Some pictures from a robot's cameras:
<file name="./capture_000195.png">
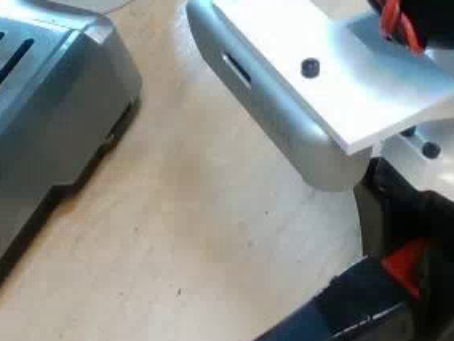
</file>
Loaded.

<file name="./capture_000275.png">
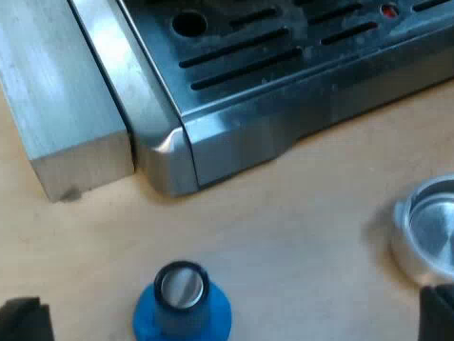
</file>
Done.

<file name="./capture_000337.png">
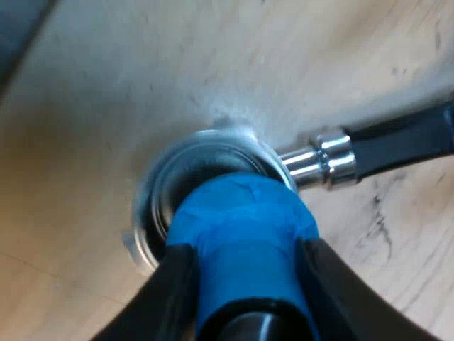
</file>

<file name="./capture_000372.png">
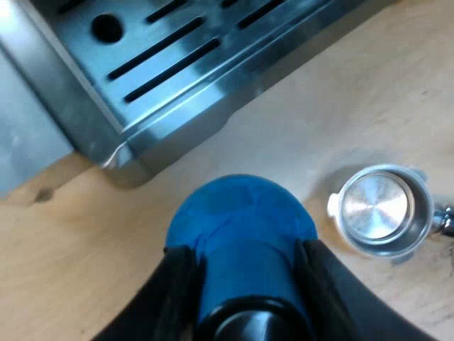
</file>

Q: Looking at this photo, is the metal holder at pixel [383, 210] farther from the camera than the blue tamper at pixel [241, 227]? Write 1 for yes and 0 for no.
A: 1
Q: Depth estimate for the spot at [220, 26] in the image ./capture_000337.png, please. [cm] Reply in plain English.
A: Looks like 18.6 cm.
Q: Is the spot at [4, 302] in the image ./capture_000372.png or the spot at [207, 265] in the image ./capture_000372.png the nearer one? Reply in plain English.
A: The nearer one is the spot at [207, 265] in the image ./capture_000372.png.
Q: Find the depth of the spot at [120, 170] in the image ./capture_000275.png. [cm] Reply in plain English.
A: It's 33.1 cm away.
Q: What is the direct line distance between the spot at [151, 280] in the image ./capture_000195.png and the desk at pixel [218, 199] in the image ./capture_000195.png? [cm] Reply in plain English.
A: I'd say 5.2 cm.
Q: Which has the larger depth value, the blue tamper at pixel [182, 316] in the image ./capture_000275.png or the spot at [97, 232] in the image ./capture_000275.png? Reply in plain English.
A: It's the spot at [97, 232] in the image ./capture_000275.png.
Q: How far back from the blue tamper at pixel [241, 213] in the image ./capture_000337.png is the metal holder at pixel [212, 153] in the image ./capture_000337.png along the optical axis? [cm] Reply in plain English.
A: 2.1 cm behind.
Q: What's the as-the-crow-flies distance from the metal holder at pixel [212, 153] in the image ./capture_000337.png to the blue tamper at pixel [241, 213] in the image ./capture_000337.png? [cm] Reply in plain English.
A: Roughly 3.0 cm.
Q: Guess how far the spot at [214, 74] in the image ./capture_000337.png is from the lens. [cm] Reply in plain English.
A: The camera is 18.6 cm from the spot at [214, 74] in the image ./capture_000337.png.
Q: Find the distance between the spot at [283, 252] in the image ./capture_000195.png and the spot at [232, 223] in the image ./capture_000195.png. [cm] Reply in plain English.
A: Estimated: 2.8 cm.
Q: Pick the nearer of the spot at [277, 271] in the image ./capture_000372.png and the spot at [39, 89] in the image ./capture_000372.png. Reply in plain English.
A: The spot at [277, 271] in the image ./capture_000372.png is nearer the lens.
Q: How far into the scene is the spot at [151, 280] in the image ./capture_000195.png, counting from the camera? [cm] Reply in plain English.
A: It's roughly 41.0 cm from the lens.
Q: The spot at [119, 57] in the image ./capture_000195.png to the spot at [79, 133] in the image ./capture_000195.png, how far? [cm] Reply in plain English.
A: They're about 4.5 cm apart.
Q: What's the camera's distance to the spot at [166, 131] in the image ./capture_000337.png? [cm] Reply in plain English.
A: Maybe 18.4 cm.
